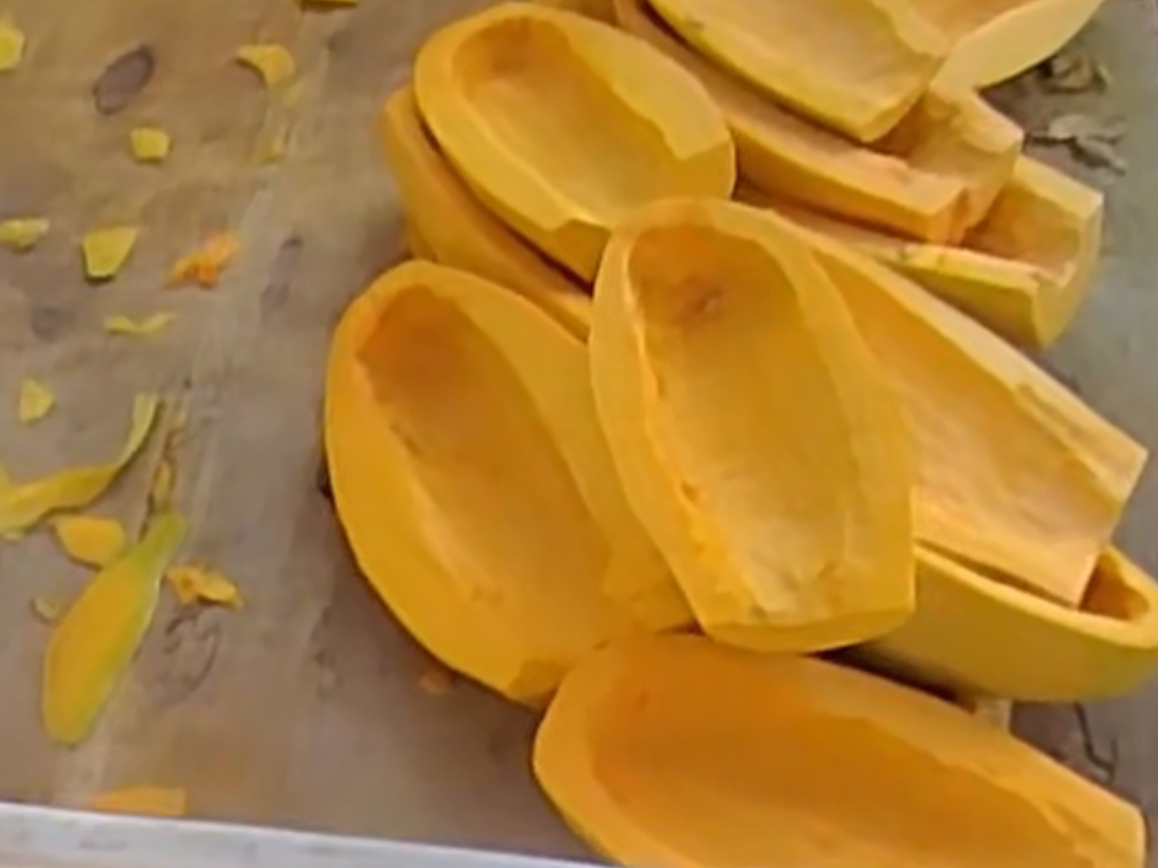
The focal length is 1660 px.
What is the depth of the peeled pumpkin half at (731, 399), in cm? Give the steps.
Opposite edges: (673, 201), (824, 652)
True size ≈ 18.7 cm
Size in the image = √((824 − 673)² + (652 − 201)²) = 476 px
Distance = focal length × true size / size in the image = 1660 × 18.7 / 476 = 65.2 cm
